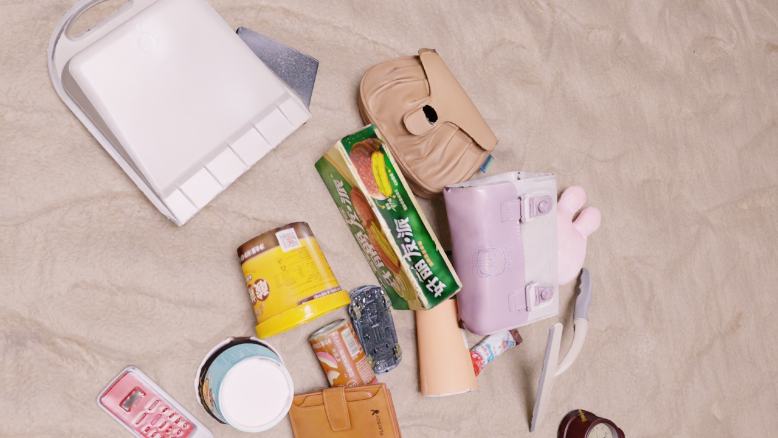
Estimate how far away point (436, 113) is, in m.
0.726
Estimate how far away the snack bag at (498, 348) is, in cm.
81.7
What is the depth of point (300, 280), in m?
0.623
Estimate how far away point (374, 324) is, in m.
0.732
